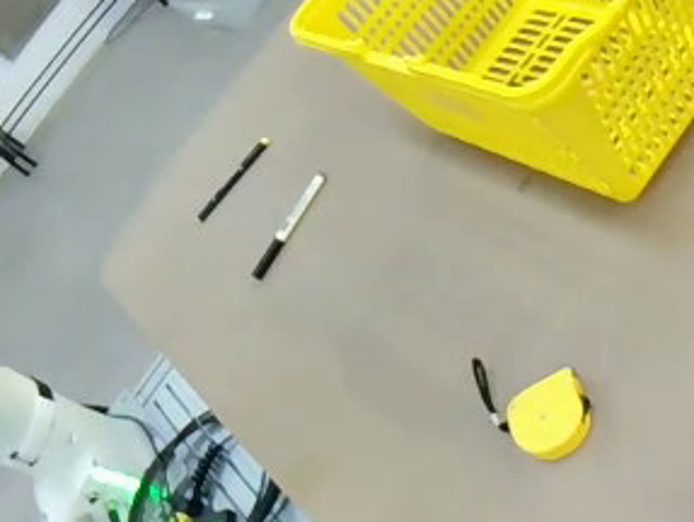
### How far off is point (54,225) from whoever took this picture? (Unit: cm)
357.3 cm from the camera.

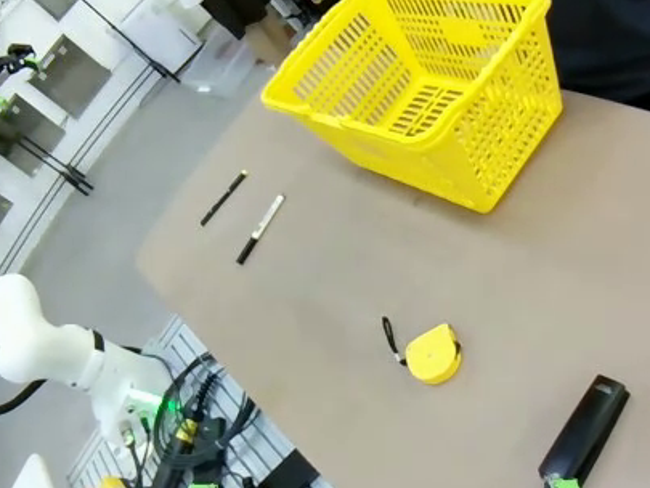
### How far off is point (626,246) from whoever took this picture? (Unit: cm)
57.2 cm from the camera.

